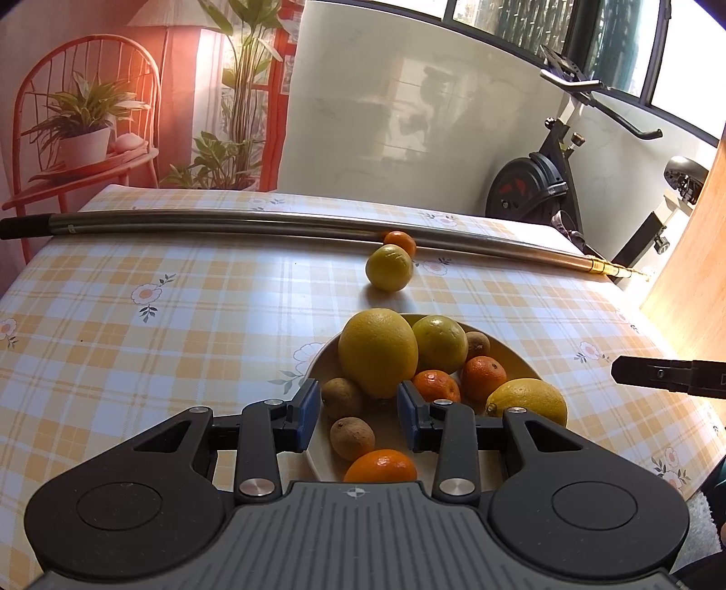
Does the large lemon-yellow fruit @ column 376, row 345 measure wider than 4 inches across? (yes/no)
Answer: no
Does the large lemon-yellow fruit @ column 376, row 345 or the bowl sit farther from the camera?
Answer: the large lemon-yellow fruit
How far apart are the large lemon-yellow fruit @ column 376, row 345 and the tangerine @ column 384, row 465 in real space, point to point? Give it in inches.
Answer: 3.1 inches
